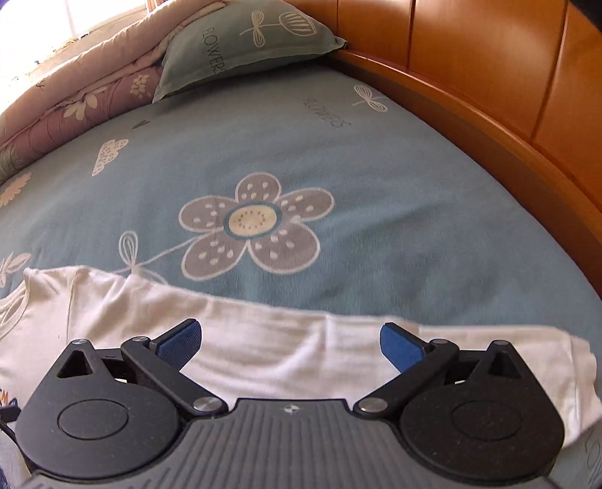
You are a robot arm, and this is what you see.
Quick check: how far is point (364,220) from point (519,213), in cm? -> 19.9 centimetres
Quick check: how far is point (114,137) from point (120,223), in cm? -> 31.4 centimetres
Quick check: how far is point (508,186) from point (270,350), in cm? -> 34.4 centimetres
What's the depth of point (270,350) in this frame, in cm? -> 18.3 centimetres
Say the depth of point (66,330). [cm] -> 19.8 centimetres
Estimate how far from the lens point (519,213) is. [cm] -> 24.5 centimetres
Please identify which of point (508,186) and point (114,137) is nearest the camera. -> Point (508,186)
